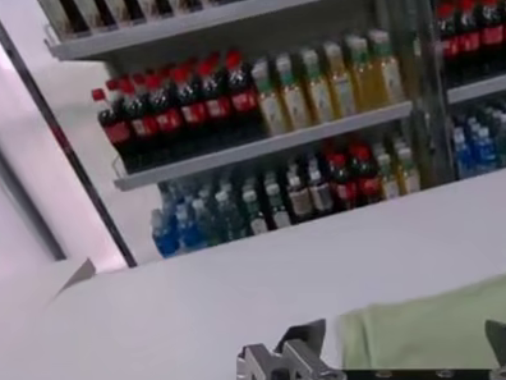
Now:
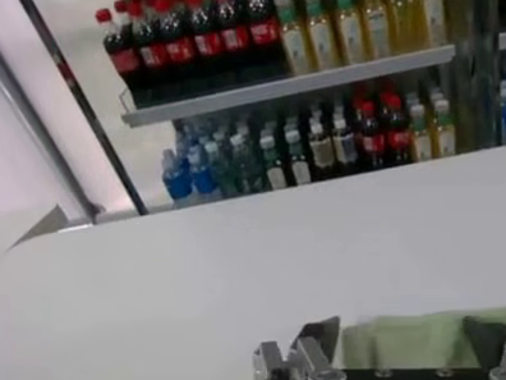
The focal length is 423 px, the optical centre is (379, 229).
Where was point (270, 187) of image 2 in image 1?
[254, 234]
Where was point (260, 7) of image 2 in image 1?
[239, 79]
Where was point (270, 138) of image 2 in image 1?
[251, 193]
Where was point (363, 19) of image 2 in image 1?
[330, 85]
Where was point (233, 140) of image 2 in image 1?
[217, 196]
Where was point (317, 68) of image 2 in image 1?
[292, 128]
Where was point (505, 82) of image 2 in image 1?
[458, 129]
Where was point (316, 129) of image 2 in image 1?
[294, 182]
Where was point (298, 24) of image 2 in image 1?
[274, 92]
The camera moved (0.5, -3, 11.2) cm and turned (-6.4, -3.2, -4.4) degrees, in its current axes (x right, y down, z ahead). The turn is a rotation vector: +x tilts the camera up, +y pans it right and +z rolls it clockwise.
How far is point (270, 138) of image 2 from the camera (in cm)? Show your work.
Match in image 1: (251, 193)
Lens distortion: small
Without the rotation = (251, 193) rotated by (6.4, 3.2, 4.4) degrees = (279, 137)
Parallax in x = 279 - 270 = 9 px, too small to triangulate
Estimated depth: about 119.5 cm
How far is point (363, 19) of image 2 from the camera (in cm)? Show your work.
Match in image 1: (330, 85)
Lens distortion: small
Without the rotation = (330, 85) rotated by (6.4, 3.2, 4.4) degrees = (366, 28)
Parallax in y = 28 - 19 = 9 px, too small to triangulate
Estimated depth: about 106.1 cm
